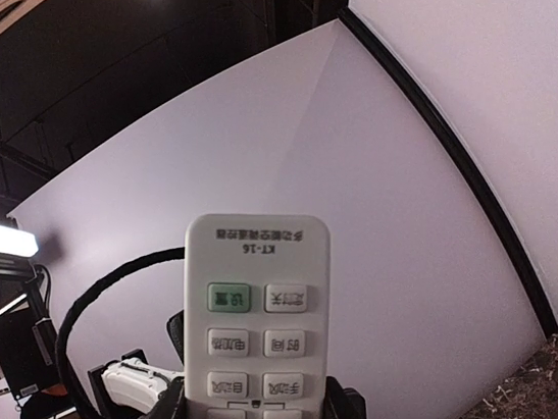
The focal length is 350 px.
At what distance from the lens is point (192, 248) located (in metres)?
0.081

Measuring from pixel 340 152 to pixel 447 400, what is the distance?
0.588 metres

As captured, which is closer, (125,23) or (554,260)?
(554,260)

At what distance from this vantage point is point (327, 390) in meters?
0.082

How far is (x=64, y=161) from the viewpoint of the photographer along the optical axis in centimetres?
343.5

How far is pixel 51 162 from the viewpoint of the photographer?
3.323 metres

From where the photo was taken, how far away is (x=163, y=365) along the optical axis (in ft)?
2.124

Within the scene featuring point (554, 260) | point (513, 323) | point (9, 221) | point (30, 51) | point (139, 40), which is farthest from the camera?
point (139, 40)

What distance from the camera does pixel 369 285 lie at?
2.216 feet

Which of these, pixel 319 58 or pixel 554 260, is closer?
pixel 554 260

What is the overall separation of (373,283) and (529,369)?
1.305 ft

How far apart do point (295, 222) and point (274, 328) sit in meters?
0.026

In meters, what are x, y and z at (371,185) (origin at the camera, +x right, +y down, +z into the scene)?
(0.196, -0.052, 0.721)

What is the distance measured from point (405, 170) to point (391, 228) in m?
0.134

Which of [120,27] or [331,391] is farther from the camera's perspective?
[120,27]

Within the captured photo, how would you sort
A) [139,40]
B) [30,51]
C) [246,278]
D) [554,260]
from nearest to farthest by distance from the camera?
[246,278] → [554,260] → [30,51] → [139,40]

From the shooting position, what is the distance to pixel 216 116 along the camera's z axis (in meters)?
0.762

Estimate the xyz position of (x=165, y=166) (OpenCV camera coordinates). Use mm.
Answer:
(-249, -95, 740)

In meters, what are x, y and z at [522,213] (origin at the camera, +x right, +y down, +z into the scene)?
(0.513, 0.006, 0.615)

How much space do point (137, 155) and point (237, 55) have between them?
322.1cm

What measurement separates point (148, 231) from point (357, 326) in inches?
18.75

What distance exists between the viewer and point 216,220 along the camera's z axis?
0.083 m

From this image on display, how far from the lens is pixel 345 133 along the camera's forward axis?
0.748m
